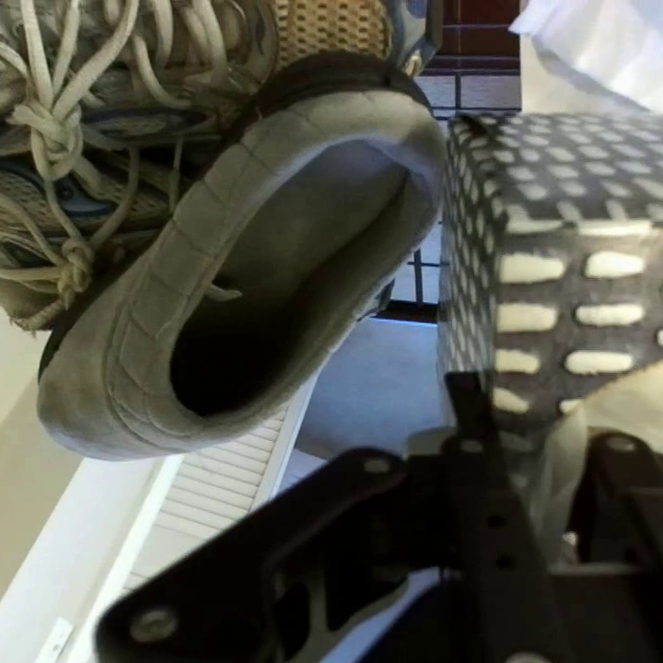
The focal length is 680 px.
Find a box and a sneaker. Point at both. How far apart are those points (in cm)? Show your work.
Box: pixel (660, 236), depth ≈ 12.4 cm
Sneaker: pixel (284, 226), depth ≈ 27.2 cm
Difference across the image ≈ 9.1 cm
Depth difference = 27.2 − 12.4 = 14.8 cm
Straight-line distance = √(difference across the image² + depth difference²) = √(9.1² + 14.8²) = 17.4 cm
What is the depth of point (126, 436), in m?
0.28
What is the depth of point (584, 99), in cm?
27.6
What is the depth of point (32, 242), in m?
0.30
